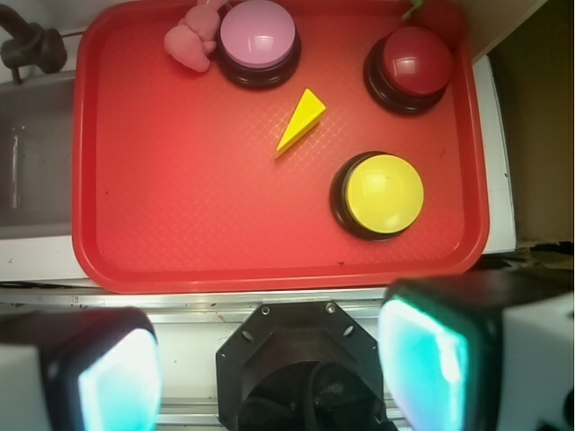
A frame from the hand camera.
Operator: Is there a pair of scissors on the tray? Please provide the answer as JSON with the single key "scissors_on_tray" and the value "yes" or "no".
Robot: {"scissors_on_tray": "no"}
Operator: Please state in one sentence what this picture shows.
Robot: The picture shows a red tray holding three round push buttons, a yellow wedge and a few other small objects, seen from above a gripper.
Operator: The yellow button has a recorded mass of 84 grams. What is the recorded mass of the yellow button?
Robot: The recorded mass of the yellow button is 84 grams.
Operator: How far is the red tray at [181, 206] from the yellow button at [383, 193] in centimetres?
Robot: Estimated: 19.2cm.
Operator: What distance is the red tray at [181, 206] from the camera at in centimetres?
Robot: That's 29.4cm.
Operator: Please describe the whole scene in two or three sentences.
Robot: A red tray with rounded corners holds pink, red and yellow dome buttons on dark bases, along with a yellow wedge, a pink toy-like object and a red round object with a bit of green. To the left are a gray sink and a dark faucet. Parts of a gripper, with two fingers that appear bright cyan, are visible along the bottom edge.
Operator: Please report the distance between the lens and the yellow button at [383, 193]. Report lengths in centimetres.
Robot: That's 26.3cm.
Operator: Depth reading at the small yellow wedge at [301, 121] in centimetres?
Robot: The depth is 26.9cm.
